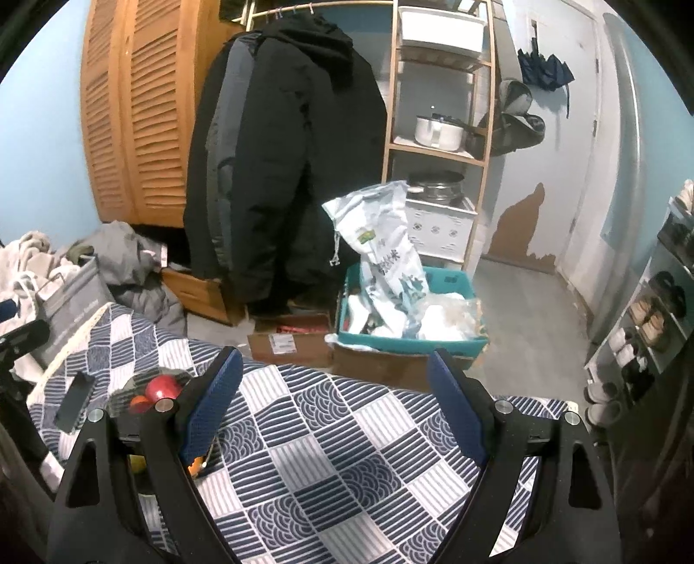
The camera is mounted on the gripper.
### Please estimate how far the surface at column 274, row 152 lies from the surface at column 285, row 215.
~15.2 cm

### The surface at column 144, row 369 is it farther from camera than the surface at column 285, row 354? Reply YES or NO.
NO

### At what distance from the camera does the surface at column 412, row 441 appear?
That's 35.4 cm.

